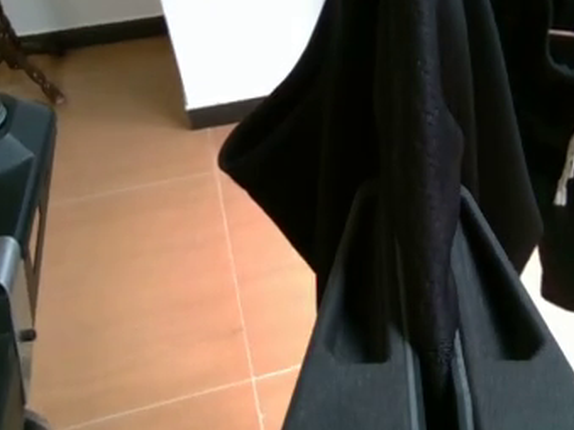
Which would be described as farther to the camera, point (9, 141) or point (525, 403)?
point (9, 141)

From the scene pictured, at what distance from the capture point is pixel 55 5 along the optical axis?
2.434m

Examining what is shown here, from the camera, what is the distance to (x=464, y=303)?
95 millimetres

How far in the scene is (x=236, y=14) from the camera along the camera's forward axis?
1.822 metres

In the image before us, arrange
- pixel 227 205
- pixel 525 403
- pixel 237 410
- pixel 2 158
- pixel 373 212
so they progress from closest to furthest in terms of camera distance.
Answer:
pixel 525 403 → pixel 373 212 → pixel 2 158 → pixel 237 410 → pixel 227 205

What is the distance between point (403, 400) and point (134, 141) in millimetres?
1998

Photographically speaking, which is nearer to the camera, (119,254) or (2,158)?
(2,158)

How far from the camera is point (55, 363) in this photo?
1.371m

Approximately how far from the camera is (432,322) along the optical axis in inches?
3.52

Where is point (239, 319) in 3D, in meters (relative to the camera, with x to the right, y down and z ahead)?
(-0.117, 0.260, 1.388)

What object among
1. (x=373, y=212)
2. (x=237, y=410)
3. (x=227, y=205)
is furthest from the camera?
(x=227, y=205)

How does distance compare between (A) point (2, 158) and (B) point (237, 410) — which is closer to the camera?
(A) point (2, 158)

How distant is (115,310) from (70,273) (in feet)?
0.676

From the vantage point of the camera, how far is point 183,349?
4.415 ft

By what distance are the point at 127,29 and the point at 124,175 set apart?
0.981 meters

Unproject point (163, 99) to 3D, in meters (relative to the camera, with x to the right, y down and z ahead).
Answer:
(-0.464, -0.438, 2.150)

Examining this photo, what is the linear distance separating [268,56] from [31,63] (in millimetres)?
992

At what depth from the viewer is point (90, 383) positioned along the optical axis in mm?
1320

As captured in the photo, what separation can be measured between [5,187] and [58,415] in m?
0.904

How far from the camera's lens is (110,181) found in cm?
183.3

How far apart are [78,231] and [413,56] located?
170.3 centimetres

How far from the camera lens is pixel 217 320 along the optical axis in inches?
54.81

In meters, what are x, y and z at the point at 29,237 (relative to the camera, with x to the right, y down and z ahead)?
(-0.224, 0.020, 0.512)
